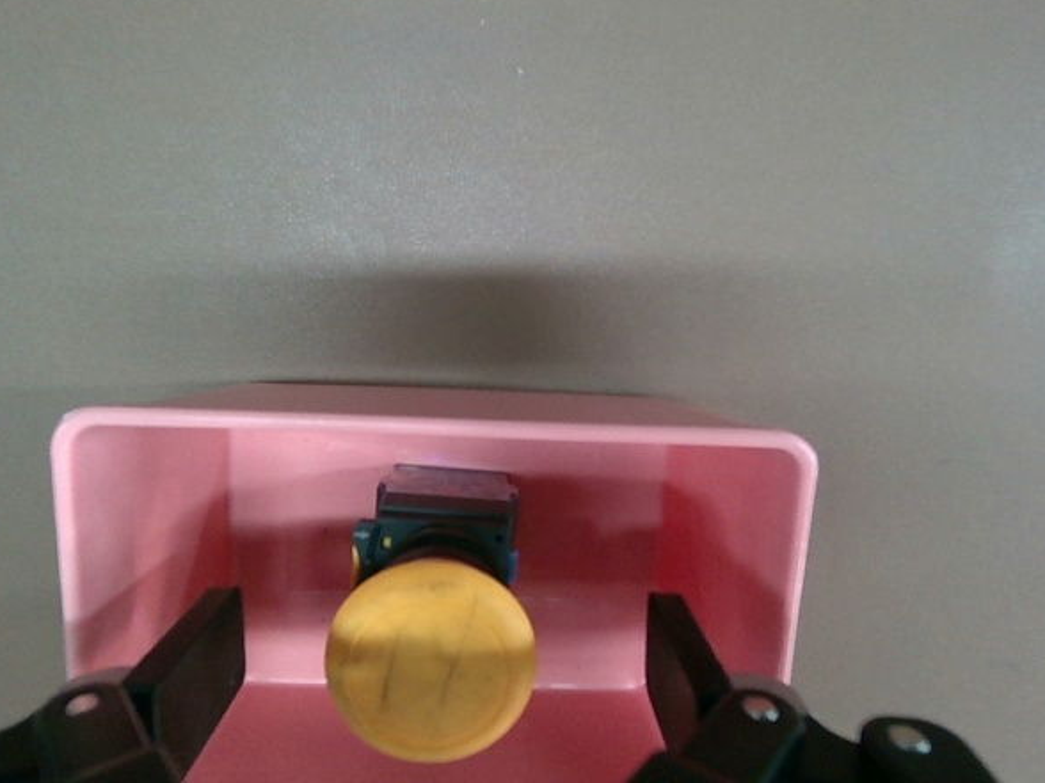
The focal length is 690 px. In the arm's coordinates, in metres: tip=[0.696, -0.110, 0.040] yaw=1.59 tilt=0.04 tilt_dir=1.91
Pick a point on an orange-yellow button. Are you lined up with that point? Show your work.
Orange-yellow button: at (430, 668)
Going straight down, the gripper lands at: (451, 609)
Offset right in the image ≈ -0.003 m
Offset up in the image ≈ 0.008 m (as if seen from straight overhead; perspective puts the point's pixel below the landing spot)
Image right, in the arm's axes = (cos(yaw), sin(yaw)) = (cos(1.59), sin(1.59)) = (-0.019, 1.000)
Image up, in the arm's axes = (-sin(yaw), cos(yaw)) = (-1.000, -0.019)
Move = offset right * image right + offset up * image up = -0.003 * (-0.019, 1.000) + 0.008 * (-1.000, -0.019) = (-0.008, -0.003) m
Goal = tip + move = (0.696, -0.110) + (-0.008, -0.003) = (0.688, -0.113) m
Length of the move = sqrt((-0.008)^2 + (-0.003)^2) = 0.009 m
Lined up (within 0.02 m)? 0.009 < 0.02, so yes
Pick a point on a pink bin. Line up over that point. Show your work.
Pink bin: at (439, 419)
Going straight down, the gripper lands at: (451, 609)
Offset right in the image ≈ -0.001 m
Offset up in the image ≈ 0.050 m
Image right, in the arm's axes = (cos(yaw), sin(yaw)) = (cos(1.59), sin(1.59)) = (-0.019, 1.000)
Image up, in the arm's axes = (-sin(yaw), cos(yaw)) = (-1.000, -0.019)
Move = offset right * image right + offset up * image up = -0.001 * (-0.019, 1.000) + 0.050 * (-1.000, -0.019) = (-0.050, -0.002) m
Goal = tip + move = (0.696, -0.110) + (-0.050, -0.002) = (0.646, -0.112) m
Length of the move = sqrt((-0.050)^2 + (-0.002)^2) = 0.050 m
Lined up before the move (within 0.02 m)? 0.050 >= 0.02, so no
